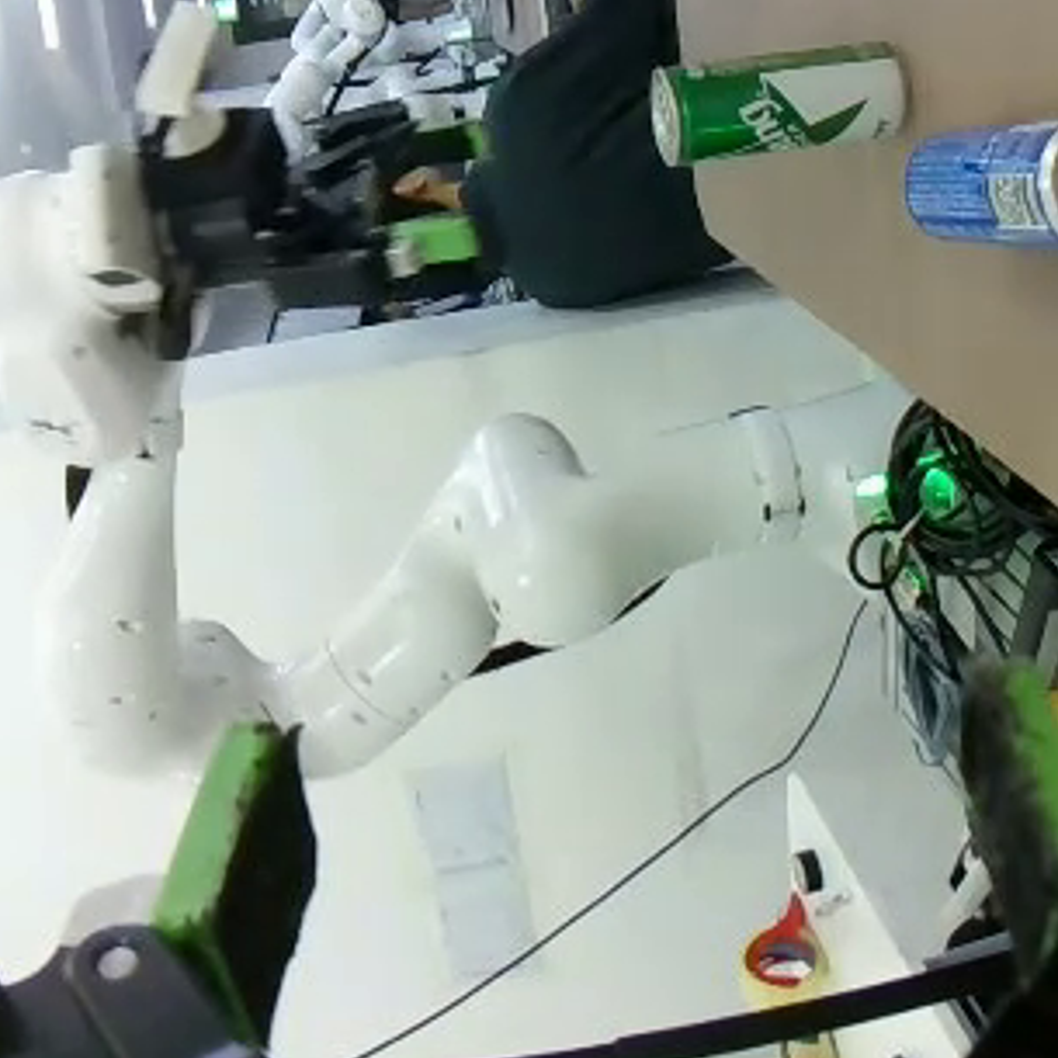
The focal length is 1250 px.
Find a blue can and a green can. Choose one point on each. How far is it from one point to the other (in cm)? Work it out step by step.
Blue can: pixel (1035, 182), depth ≈ 45.2 cm
Green can: pixel (782, 109), depth ≈ 64.0 cm
Gap in the image plane ≈ 10.0 cm
Depth gap = 64.0 − 45.2 = 18.8 cm
Distance = √(gap in the image plane² + depth gap²) = √(10.0² + 18.8²) = 21.3 cm
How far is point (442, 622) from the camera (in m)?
0.94
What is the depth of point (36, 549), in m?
1.87
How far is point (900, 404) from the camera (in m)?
1.04
